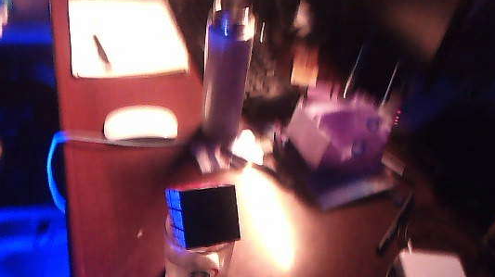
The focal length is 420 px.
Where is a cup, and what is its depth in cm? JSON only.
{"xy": [196, 271], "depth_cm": 45.0}
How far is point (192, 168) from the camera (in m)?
0.651
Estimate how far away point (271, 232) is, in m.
0.578
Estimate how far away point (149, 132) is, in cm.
67.8
